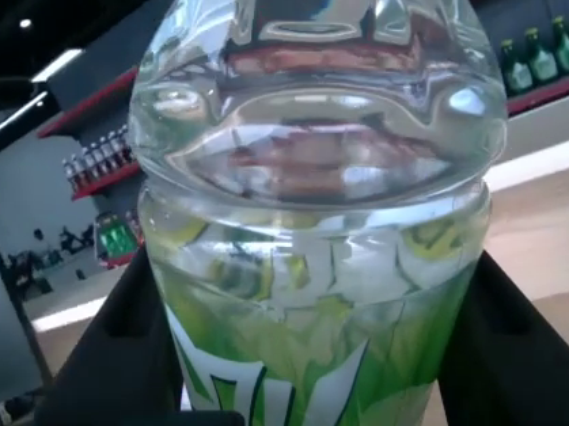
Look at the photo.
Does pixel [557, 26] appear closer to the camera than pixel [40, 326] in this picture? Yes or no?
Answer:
no
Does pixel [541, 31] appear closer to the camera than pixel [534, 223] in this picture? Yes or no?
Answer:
no
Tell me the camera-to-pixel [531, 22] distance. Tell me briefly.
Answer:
That's 172 centimeters.
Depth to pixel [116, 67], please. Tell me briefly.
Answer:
196 centimeters from the camera.
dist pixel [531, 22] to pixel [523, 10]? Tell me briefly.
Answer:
I get 6 centimeters.
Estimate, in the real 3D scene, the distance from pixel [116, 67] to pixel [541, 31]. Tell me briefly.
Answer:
Somewhere around 173 centimeters.
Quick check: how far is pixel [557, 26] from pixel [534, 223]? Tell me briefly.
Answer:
Estimated: 153 centimeters.
